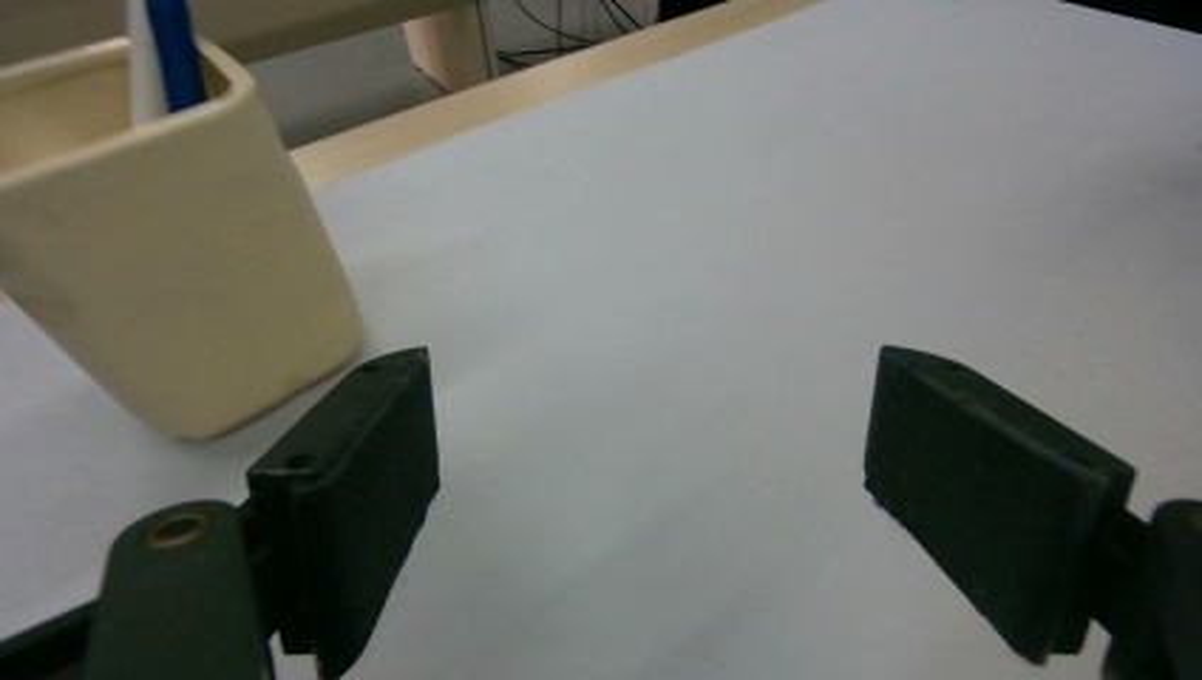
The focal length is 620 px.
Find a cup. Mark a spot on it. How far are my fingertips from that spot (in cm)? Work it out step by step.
Where the fingertips would meet: at (653, 381), depth ≈ 11.4 cm
Cup: at (157, 242), depth ≈ 17.0 cm
Ahead = object depth − fingertip depth = 17.0 − 11.4 = 5.6 cm
Right of the fingertips ≈ -13.3 cm
Down from the fingertips ≈ -3.5 cm
Total distance = √(ahead² + right² + down²) = √(5.6² + (-13.3)² + (-3.5)²) = 14.8 cm
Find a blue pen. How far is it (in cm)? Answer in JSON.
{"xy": [174, 49], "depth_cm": 19.5}
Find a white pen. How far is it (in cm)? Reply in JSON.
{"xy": [137, 55], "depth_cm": 19.3}
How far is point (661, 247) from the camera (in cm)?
29.2
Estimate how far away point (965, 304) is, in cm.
26.1
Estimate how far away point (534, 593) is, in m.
0.18
